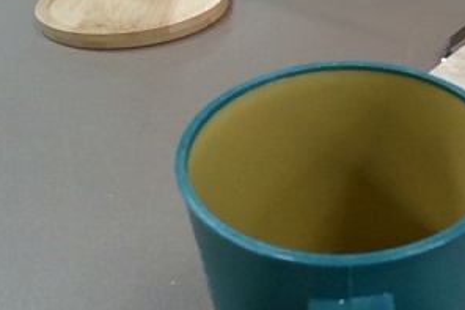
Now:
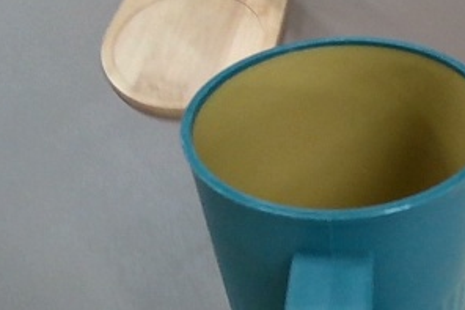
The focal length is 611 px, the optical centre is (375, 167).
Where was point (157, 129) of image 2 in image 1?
[109, 60]
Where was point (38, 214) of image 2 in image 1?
out of view
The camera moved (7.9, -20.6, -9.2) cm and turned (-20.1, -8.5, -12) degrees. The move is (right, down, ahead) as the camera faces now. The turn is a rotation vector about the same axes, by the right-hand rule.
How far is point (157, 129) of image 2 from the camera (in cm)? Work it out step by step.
Same point in image 1: (109, 60)
Lens distortion: small
With the camera's turn undone = (109, 60) rotated by (20.1, 8.5, 12) degrees = (234, -224)
Shift in y = -224 − 129 = -353 px
Pixels from centre = -224 − 167 = -391 px
Depth = (focal length × move down − pixels from centre × move ahead) ÷ shift = (611 × (-20.6) − (-391) × (-9.2)) ÷ (-353) = (-12586.6 − 3597.2) ÷ (-353) = -16183.8 ÷ (-353) = 45.8 cm
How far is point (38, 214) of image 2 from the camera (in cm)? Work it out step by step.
Same point in image 1: out of view, so can't triangulate
Estimated depth ≈ 41.2 cm
